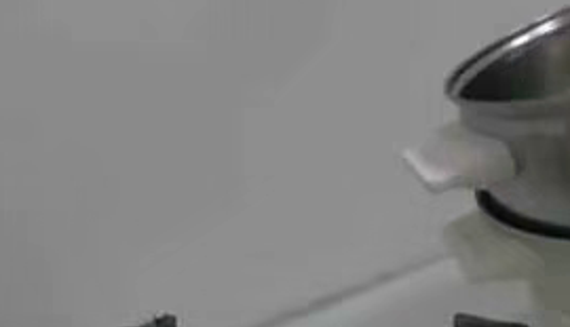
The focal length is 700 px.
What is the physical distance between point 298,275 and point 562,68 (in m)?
0.350

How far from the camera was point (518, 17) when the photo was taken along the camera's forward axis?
0.686 metres

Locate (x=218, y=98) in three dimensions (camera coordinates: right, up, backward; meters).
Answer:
(-0.066, 0.065, -0.691)

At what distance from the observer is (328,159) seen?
708 millimetres

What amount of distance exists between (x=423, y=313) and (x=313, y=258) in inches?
5.45

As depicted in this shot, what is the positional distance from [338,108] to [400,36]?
93 millimetres

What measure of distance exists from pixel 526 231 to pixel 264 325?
423 mm

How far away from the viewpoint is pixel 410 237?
72.8 cm

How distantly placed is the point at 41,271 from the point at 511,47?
51.2cm

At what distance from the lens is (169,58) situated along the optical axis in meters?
0.682

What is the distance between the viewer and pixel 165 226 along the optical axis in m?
0.716

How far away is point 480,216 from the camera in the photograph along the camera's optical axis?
42.4 cm

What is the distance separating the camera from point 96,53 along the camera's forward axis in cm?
67.9

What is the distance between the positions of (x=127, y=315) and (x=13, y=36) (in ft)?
1.004

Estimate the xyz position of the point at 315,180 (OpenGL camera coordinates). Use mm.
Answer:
(31, -17, -712)

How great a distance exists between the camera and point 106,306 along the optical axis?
0.730m

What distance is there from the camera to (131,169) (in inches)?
27.67

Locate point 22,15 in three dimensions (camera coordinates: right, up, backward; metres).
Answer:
(-0.255, 0.143, -0.670)
